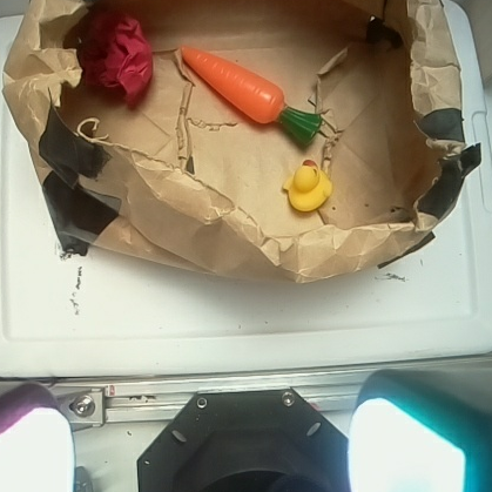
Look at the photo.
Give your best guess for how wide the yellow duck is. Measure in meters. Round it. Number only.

0.03

